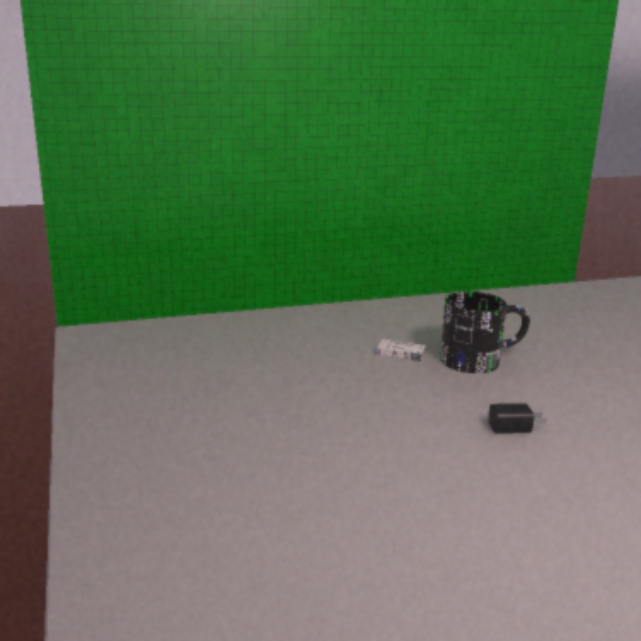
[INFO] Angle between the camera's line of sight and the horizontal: 22 degrees
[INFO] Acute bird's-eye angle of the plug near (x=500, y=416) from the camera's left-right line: 5 degrees
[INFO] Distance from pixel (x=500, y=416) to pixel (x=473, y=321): 0.16 m
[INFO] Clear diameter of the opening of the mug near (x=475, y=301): 0.07 m
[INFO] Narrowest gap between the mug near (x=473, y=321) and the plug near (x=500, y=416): 0.12 m
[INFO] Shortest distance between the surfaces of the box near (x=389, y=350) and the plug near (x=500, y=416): 0.16 m
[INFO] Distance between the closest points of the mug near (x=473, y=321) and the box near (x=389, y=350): 0.02 m
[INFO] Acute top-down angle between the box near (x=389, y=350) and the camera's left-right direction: 18 degrees
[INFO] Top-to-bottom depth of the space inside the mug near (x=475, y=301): 0.08 m
